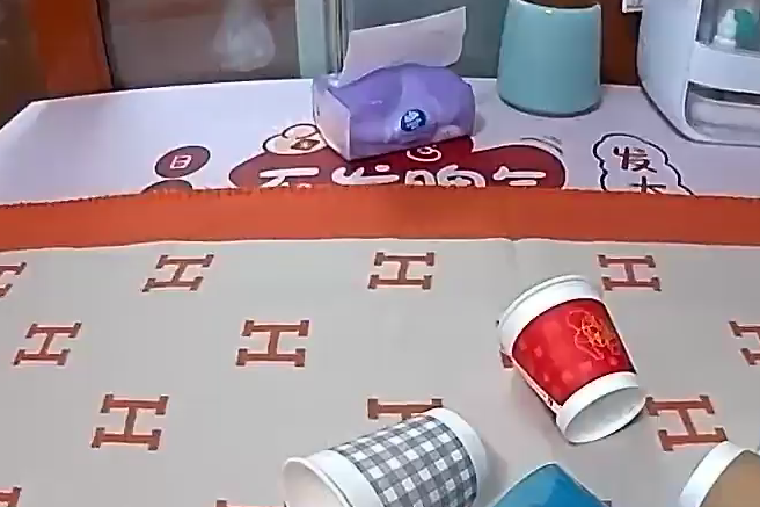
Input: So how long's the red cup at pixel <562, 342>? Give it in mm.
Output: 95 mm
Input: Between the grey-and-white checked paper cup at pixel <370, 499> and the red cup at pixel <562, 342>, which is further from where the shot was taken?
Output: The red cup
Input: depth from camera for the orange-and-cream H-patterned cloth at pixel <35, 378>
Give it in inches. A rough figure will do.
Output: 17 in
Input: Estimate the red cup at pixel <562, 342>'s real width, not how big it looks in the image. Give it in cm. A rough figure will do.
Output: 6 cm
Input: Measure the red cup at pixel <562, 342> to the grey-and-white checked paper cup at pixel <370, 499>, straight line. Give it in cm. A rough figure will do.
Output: 15 cm
